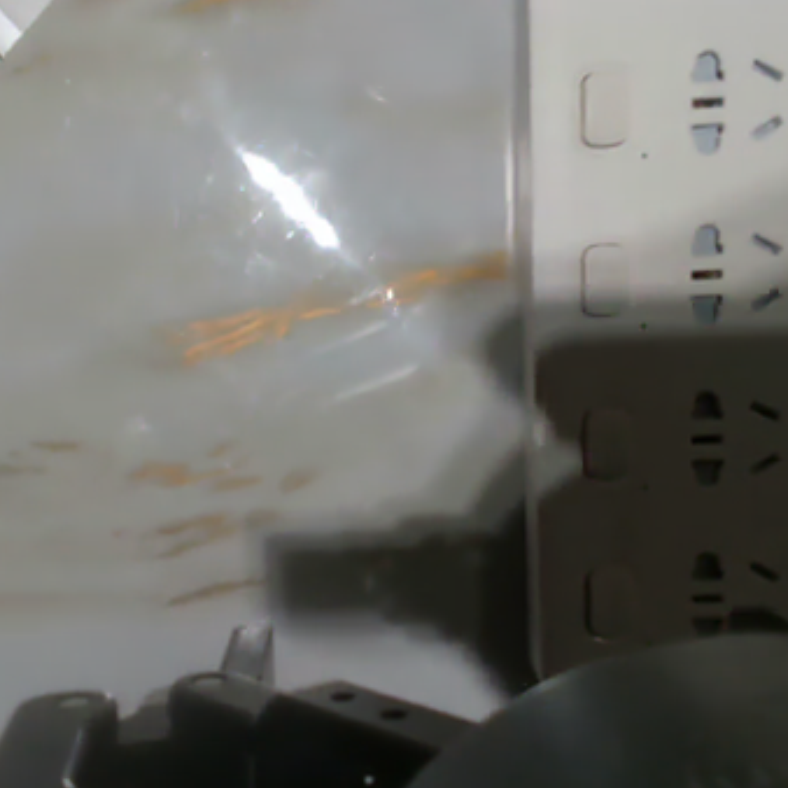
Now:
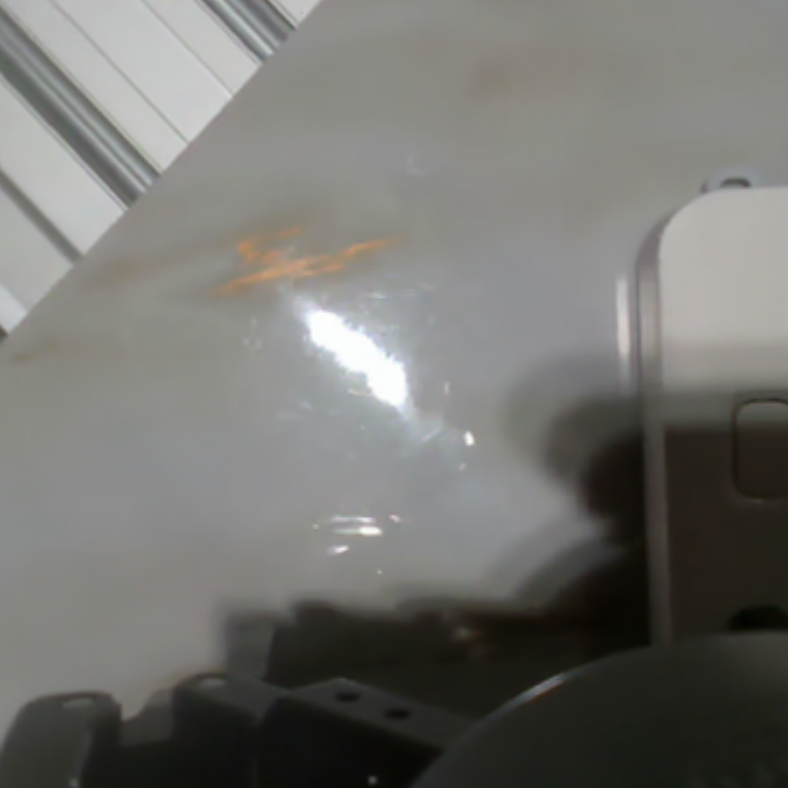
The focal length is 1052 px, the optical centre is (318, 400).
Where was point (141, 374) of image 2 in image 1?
[120, 83]
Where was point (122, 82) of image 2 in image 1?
out of view
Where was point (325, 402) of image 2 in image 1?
[272, 102]
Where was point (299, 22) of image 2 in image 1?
out of view
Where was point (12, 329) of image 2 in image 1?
[10, 48]
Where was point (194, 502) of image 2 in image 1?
[169, 188]
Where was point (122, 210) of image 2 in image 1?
out of view
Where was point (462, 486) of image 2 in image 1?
[382, 167]
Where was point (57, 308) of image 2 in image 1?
[48, 29]
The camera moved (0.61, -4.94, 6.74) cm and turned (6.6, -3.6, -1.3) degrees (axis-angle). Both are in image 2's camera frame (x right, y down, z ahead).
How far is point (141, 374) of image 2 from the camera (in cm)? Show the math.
In image 1: (120, 83)
Lens distortion: small
Without the rotation = (120, 83) rotated by (-6.6, 3.6, 1.3) degrees = (198, 210)
Shift in y = 210 - 374 = -164 px
Pixels from centre = 210 - 400 = -190 px
Depth = (focal length × move down - pixels from centre × move ahead) / shift = (1052 × (-4.94) - (-190) × 6.74) / (-164) = (-5196.88 - (-1280.6)) / (-164) = -3916.28 / (-164) = 23.9 cm
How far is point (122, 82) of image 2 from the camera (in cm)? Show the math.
In image 1: out of view, so can't triangulate
Depth by eye ≈ 24.4 cm
